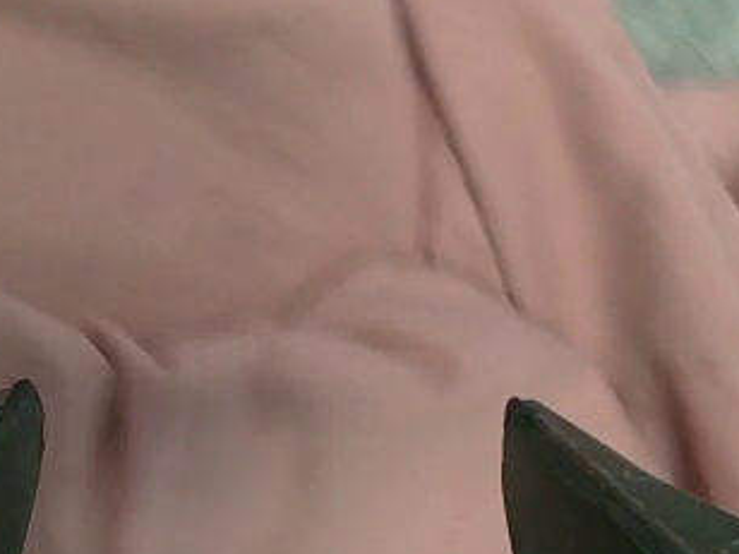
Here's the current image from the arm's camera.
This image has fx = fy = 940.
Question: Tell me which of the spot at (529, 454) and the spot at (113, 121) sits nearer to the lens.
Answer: The spot at (529, 454)

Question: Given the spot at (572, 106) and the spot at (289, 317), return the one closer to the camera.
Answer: The spot at (289, 317)

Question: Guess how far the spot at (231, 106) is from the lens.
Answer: Roughly 24.1 centimetres

